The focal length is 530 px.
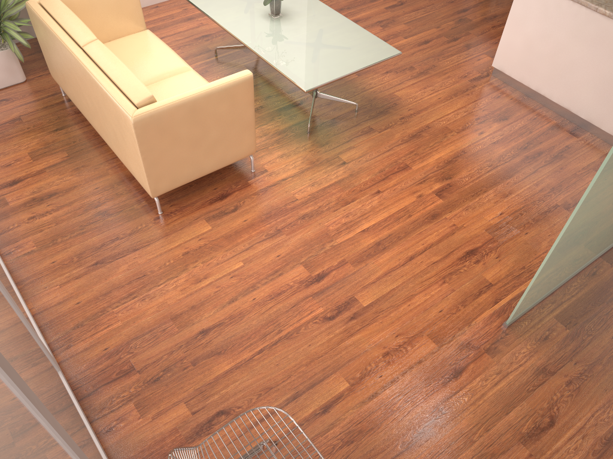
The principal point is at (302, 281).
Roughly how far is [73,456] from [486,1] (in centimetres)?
631

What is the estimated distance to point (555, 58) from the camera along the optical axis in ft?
14.3

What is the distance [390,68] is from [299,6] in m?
1.03

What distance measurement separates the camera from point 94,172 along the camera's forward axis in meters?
3.96

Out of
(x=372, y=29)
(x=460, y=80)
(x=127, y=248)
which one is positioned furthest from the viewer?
(x=372, y=29)

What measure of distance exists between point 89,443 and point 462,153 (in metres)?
3.43

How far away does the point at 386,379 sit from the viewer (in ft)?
9.74

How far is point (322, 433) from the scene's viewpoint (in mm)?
2763

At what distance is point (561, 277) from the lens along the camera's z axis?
325 cm

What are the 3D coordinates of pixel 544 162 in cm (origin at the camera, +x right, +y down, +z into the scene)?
(192, -94, 419)

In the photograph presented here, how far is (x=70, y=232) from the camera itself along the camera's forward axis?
11.7 feet

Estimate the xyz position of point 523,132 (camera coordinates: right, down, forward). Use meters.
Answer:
(1.85, -1.24, 4.42)

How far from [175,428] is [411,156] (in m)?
2.73

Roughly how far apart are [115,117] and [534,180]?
3056 mm

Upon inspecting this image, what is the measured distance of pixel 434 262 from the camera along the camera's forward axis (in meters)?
3.52

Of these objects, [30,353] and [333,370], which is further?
[333,370]

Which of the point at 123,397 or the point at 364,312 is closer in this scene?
the point at 123,397

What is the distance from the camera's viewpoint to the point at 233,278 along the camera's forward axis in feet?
11.1

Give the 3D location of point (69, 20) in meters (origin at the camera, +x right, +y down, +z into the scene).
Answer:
(-1.63, -1.83, 3.69)

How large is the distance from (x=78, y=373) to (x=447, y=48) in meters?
4.53

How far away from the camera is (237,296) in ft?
10.8

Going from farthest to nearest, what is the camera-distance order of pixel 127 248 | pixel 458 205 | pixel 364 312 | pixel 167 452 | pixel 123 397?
pixel 458 205
pixel 127 248
pixel 364 312
pixel 123 397
pixel 167 452

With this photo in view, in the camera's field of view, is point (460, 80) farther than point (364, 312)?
Yes
